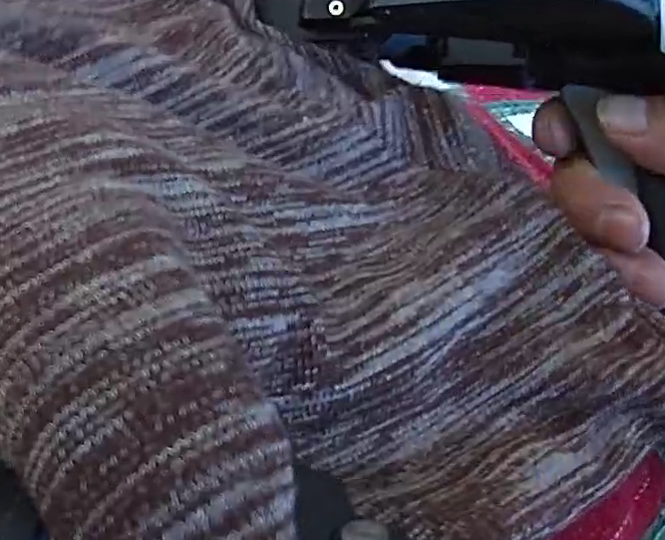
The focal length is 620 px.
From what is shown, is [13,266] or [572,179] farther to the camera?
[572,179]

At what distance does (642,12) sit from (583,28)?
0.018 meters

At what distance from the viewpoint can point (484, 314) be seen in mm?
164

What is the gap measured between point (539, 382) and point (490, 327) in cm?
2.1

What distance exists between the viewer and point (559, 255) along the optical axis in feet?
0.581

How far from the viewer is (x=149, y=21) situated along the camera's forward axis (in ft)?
0.643

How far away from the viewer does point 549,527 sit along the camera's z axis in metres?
0.146

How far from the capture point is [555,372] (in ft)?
0.536

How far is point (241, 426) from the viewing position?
0.286 feet

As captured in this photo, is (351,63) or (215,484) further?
(351,63)

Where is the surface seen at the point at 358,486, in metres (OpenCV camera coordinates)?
(0.008, 0.049, 0.134)

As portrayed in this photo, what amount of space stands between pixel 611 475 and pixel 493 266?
7.2cm

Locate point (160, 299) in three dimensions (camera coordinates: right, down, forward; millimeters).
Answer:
(-27, 5, 95)

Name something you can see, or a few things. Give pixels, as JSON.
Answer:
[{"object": "brown marled knit garment", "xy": [83, 233]}]

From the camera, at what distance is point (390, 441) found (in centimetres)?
14.1

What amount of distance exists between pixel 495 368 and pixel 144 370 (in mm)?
104

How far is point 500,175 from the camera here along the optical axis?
19.5 centimetres

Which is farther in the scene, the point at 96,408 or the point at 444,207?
the point at 444,207
